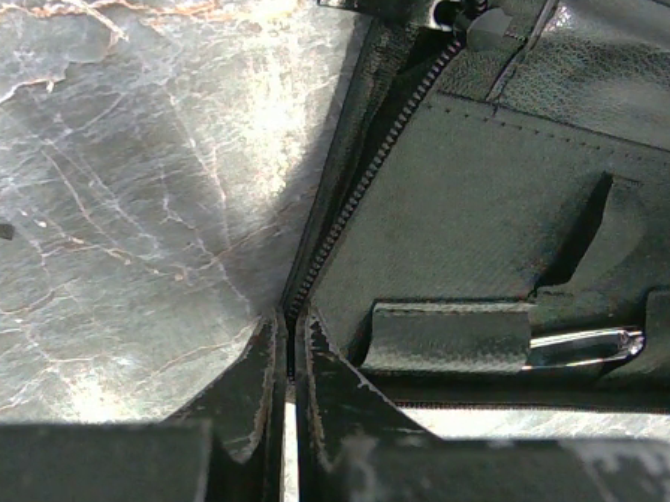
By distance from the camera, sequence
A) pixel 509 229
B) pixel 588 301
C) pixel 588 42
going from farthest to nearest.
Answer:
pixel 588 301, pixel 509 229, pixel 588 42

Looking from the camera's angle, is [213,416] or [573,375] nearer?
[213,416]

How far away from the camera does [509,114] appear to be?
0.468ft

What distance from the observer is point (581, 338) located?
193 millimetres

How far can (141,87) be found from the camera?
113 millimetres

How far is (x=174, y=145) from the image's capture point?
0.398 feet

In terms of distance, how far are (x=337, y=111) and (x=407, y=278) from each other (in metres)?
0.051

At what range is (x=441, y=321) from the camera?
0.548ft

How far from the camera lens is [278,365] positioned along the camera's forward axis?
0.108 m

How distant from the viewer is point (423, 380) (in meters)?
0.177

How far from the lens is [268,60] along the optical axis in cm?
12.0

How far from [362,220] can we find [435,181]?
0.020m

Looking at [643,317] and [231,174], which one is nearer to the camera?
[231,174]

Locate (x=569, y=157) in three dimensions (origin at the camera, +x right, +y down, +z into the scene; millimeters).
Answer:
(61, -24, 155)

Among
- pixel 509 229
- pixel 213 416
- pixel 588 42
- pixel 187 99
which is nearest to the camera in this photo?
pixel 213 416

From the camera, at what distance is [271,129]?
0.128m

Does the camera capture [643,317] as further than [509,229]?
Yes

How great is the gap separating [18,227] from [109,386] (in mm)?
48

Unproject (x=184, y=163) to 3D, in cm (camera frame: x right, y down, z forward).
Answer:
(-3.2, -1.9, 12.4)

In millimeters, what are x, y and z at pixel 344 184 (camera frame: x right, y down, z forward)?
(2, -15, 136)

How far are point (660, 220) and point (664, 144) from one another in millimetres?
27

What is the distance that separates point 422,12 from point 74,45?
6.8cm
